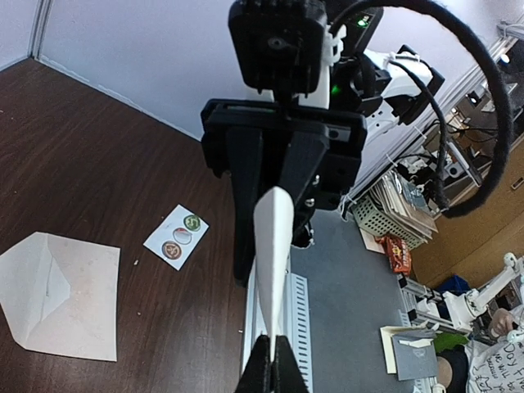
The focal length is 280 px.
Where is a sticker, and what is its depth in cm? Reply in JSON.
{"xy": [182, 235], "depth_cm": 43.7}
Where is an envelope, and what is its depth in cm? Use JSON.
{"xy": [57, 280], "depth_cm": 26.8}
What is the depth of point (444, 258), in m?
2.33
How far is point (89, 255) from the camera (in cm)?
31.7
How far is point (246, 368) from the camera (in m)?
0.07
